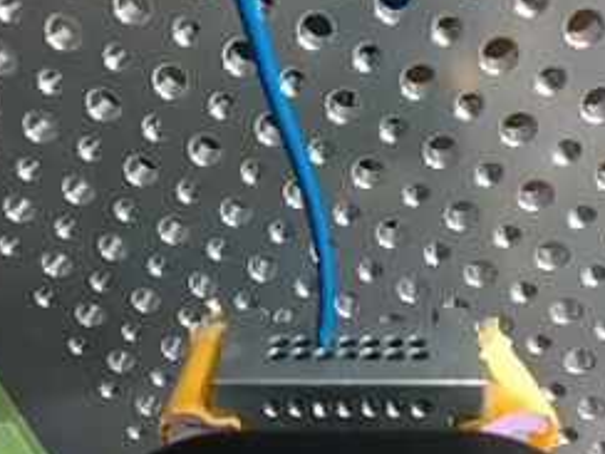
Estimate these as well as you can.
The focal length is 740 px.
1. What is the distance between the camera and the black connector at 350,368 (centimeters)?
11.4 cm
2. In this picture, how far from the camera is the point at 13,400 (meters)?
0.263 m
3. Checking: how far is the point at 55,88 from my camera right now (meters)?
0.202 m
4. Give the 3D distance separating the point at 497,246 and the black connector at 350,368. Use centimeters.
10.6 cm
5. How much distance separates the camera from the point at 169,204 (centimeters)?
21.4 cm
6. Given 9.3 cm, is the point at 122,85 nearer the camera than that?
No
